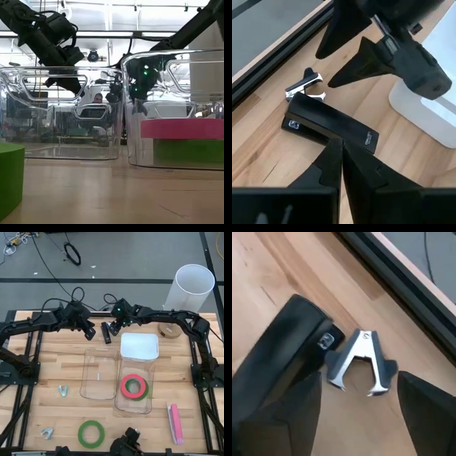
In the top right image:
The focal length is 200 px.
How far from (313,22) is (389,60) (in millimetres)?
216

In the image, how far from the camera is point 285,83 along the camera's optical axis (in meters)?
0.294

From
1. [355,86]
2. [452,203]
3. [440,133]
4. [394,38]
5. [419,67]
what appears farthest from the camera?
[355,86]

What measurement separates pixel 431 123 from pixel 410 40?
0.150 meters

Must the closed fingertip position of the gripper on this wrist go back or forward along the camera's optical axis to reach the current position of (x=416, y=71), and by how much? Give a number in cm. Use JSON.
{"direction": "forward", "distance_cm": 3.7}

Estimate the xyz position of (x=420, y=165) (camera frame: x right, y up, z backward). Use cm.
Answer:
(10.1, -7.1, -27.9)

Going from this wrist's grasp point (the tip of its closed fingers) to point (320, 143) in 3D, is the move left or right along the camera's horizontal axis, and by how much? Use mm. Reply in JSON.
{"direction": "left", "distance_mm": 30}

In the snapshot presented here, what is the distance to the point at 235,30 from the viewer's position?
4.588 feet

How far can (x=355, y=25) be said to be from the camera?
23.1 cm

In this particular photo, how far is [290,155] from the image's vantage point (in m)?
0.250

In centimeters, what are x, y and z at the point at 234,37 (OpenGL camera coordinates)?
(-78.6, 53.2, -136.6)

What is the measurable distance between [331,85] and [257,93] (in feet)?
0.389

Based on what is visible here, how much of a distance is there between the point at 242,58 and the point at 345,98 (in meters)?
1.256

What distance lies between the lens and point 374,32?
14.55 inches

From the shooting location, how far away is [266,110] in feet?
0.885

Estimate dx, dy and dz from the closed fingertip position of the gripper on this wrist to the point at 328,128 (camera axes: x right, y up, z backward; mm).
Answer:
(-16, 1, -114)

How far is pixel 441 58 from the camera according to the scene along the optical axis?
1.203ft

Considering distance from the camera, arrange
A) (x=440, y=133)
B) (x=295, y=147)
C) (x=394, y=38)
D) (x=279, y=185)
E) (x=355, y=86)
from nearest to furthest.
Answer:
1. (x=394, y=38)
2. (x=279, y=185)
3. (x=295, y=147)
4. (x=440, y=133)
5. (x=355, y=86)

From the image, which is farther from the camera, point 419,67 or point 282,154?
point 282,154

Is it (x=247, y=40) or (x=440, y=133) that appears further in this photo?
(x=247, y=40)

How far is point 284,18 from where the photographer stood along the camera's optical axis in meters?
1.528

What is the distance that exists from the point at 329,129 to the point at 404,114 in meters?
0.129

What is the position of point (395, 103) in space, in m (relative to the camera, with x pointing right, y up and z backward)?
(0.073, 0.012, -0.297)

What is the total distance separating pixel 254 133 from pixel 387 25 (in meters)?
0.201

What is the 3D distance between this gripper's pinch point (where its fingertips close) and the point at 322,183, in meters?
0.050

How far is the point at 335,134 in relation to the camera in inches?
8.92

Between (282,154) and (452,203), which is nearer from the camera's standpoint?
(452,203)
